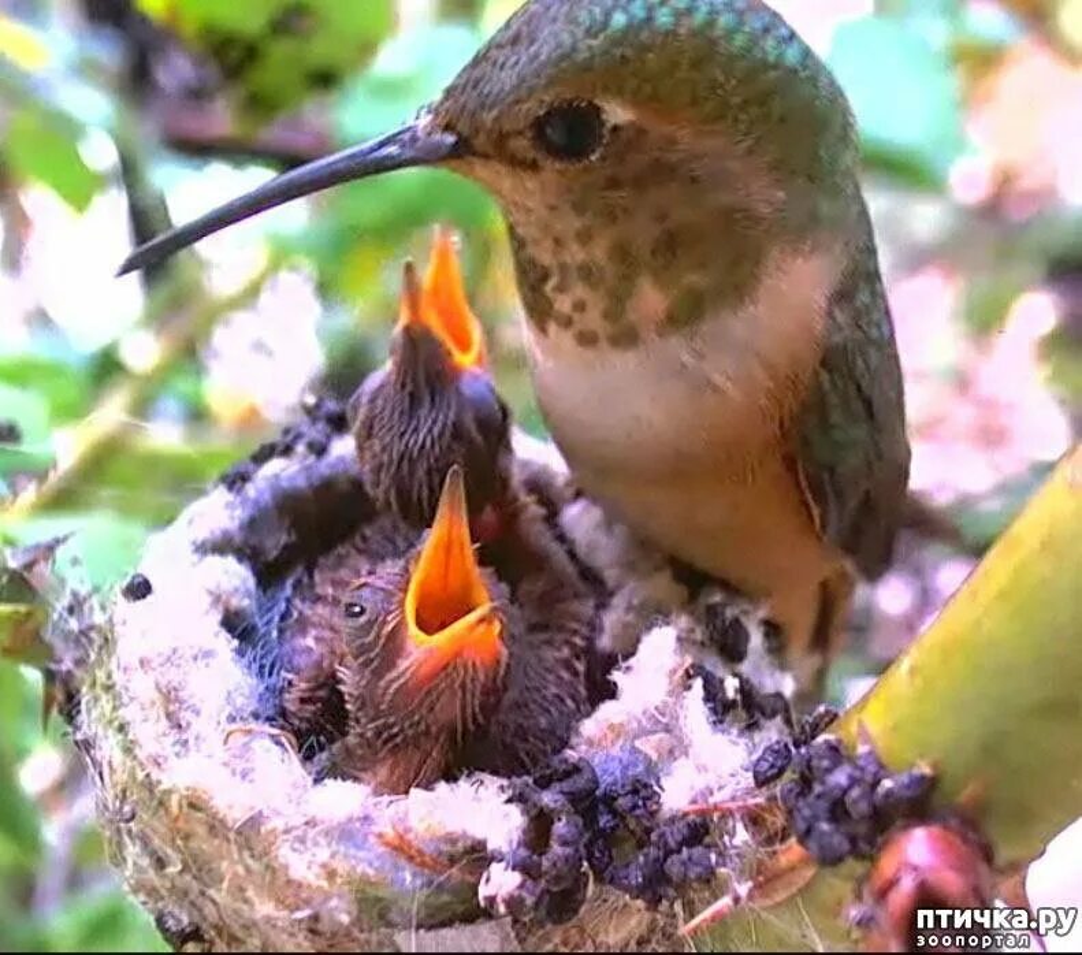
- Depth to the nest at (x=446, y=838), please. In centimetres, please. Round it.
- Approximately 11 centimetres.
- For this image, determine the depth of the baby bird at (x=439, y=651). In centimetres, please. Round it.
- Roughly 12 centimetres from the viewpoint.
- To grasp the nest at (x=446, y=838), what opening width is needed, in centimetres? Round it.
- I'd estimate 3 centimetres.
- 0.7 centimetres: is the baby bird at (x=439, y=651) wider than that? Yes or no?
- Yes.
